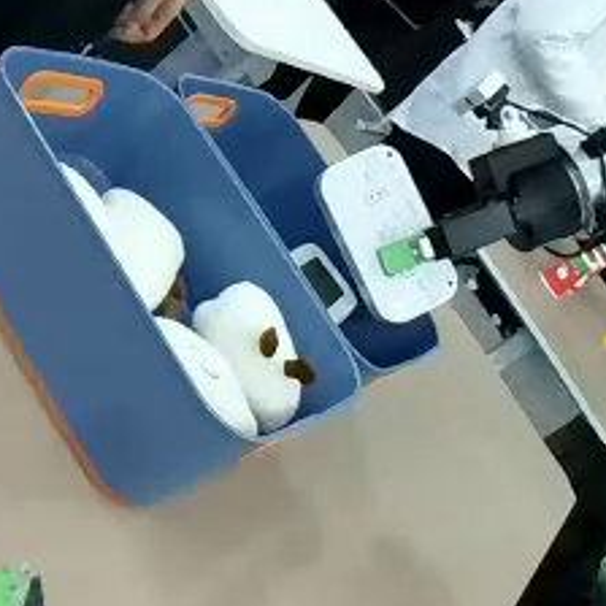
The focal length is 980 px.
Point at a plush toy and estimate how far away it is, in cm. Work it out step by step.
Location: (239, 323)
Endpoints: (223, 296), (296, 410)
Span in pixels = √((296 − 223)² + (410 − 296)²) = 135 px
Real span ≈ 8.7 cm
Distance = focal length × real span / span in pixels = 980 × 8.7 / 135 = 63.2 cm
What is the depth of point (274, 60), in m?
1.50
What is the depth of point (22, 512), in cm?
47.8
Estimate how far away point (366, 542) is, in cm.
73.4
